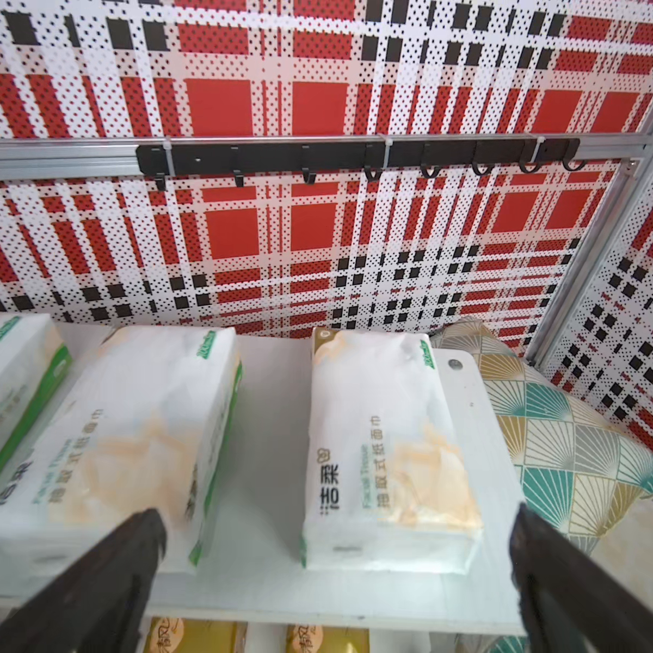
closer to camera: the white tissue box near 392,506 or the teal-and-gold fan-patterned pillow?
the white tissue box
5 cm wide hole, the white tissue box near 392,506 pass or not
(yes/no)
no
